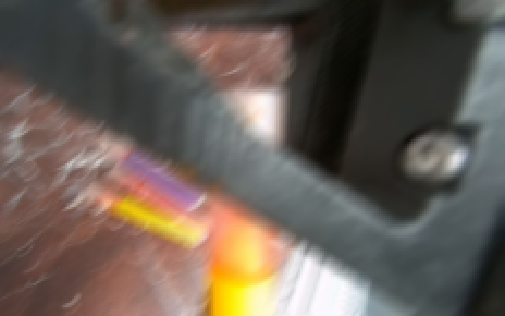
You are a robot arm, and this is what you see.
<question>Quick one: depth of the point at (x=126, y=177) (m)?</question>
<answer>0.255 m</answer>
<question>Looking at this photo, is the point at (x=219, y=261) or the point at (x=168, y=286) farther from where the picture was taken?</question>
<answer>The point at (x=168, y=286)</answer>
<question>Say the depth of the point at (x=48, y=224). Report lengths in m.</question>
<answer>0.212 m</answer>
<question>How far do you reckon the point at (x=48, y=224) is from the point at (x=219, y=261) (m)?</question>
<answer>0.247 m</answer>
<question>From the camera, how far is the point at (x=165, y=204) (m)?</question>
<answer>0.263 m</answer>
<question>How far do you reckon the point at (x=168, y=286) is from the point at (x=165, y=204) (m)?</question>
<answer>0.083 m</answer>
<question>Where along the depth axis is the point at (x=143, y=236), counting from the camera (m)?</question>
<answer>0.248 m</answer>
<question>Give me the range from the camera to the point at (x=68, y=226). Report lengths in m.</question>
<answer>0.220 m</answer>
